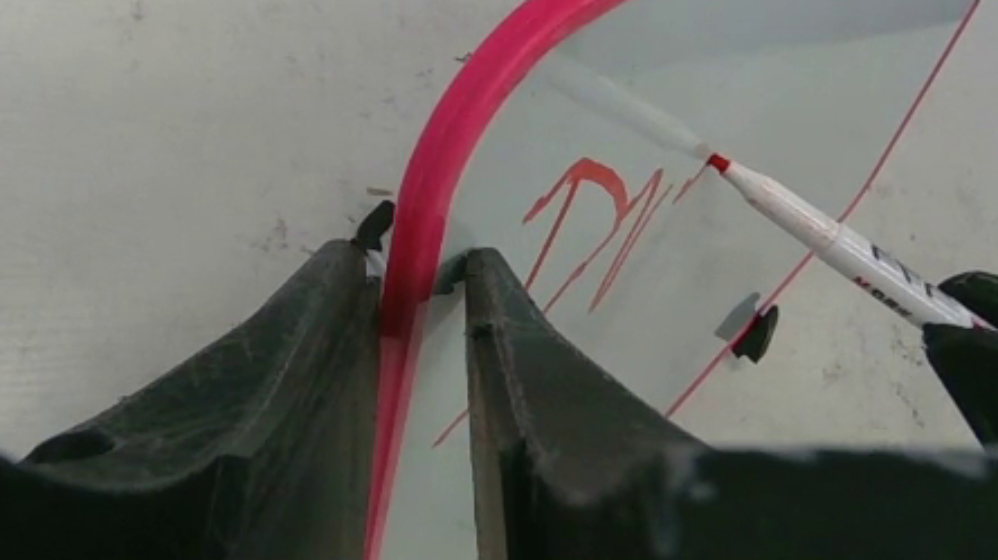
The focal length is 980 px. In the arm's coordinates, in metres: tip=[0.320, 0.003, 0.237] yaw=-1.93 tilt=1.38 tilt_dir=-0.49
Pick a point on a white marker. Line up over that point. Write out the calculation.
White marker: pixel (848, 253)
Spot straight below the gripper: (415, 264)
Error right in the image ≈ 0.122 m
Error up in the image ≈ 0.030 m
Image right, in the arm's axes = (cos(yaw), sin(yaw)) = (cos(-1.93), sin(-1.93)) = (-0.352, -0.936)
Image up, in the arm's axes = (-sin(yaw), cos(yaw)) = (0.936, -0.352)
Move = error right × image right + error up × image up = 0.122 × (-0.352, -0.936) + 0.030 × (0.936, -0.352) = (-0.015, -0.125) m
Target = tip + move = (0.320, 0.003) + (-0.015, -0.125) = (0.305, -0.122) m
Length of the move = √((-0.015)² + (-0.125)²) = 0.126 m
Lined up before the move (within 0.02 m)? 0.126 ≥ 0.02, so no
